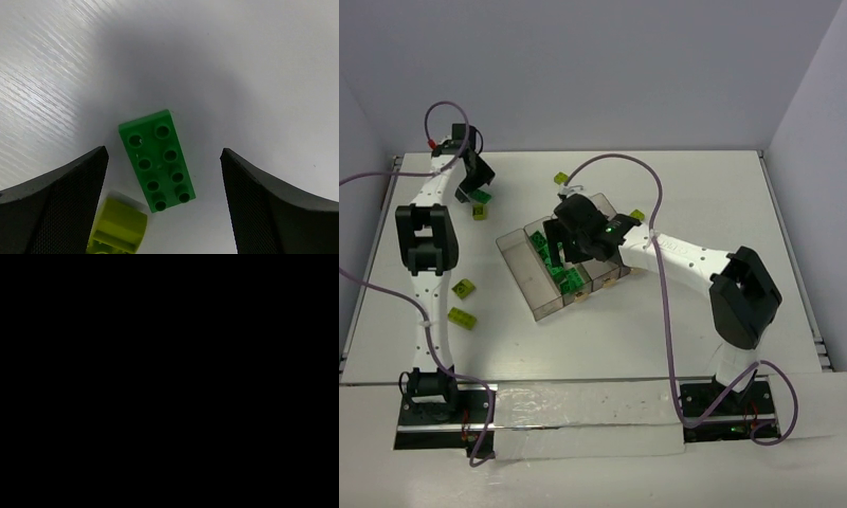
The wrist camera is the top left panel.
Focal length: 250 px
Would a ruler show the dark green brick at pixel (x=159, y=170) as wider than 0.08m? No.
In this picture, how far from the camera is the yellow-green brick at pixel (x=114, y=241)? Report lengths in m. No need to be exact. 0.15m.
